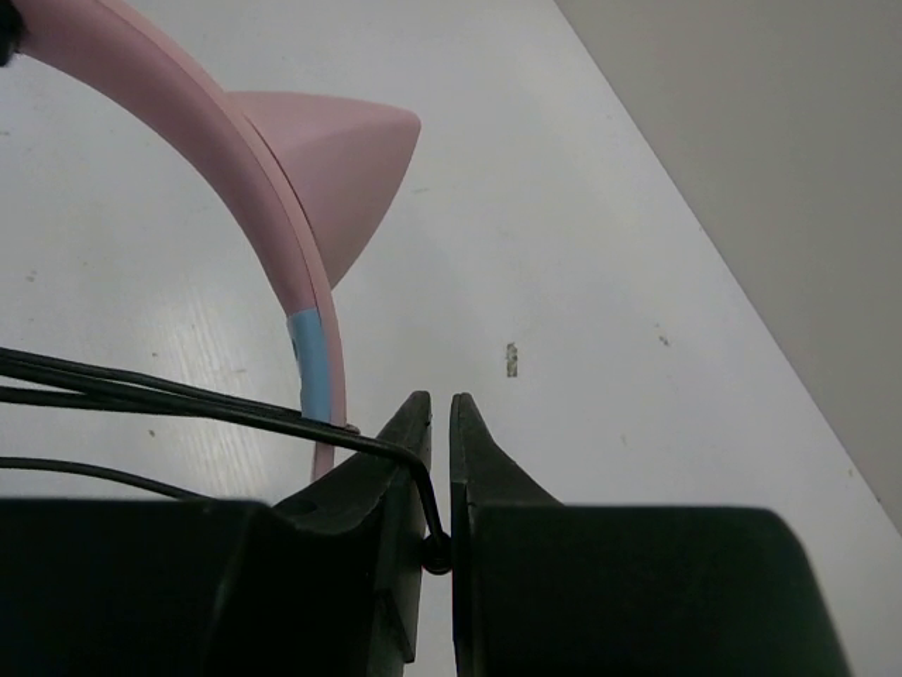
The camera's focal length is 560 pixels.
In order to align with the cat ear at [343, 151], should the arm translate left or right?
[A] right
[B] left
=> B
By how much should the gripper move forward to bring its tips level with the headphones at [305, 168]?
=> 2.0 centimeters
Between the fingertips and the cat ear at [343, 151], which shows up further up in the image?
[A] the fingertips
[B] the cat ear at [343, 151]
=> B
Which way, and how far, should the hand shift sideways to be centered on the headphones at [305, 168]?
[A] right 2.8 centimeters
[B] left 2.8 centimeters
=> B
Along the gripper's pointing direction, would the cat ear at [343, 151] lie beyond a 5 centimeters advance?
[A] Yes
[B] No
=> B
